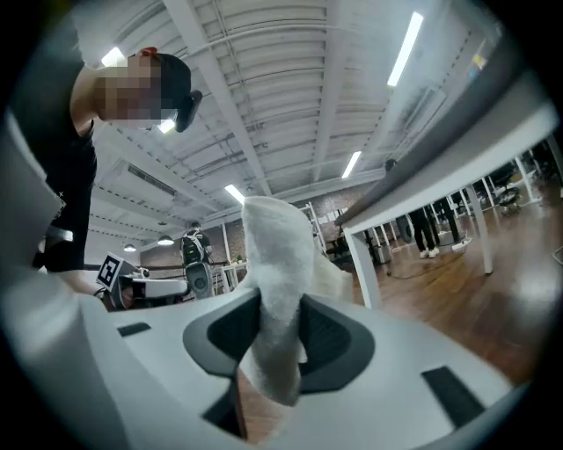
For this image, determine the depth of point (287, 147). Use m. Round it.
Answer:
2.8
how far apart point (357, 189) and point (372, 156)
Use m. Round it.
Answer:
1.2
Camera distance of point (239, 127) (m)? Round it.
Answer:
1.8
What distance is point (390, 263) from the camera at (m)? Round it.
Answer:
1.8
Along the viewing direction, how far away is point (323, 225) (m)? Round it.
Answer:
4.1
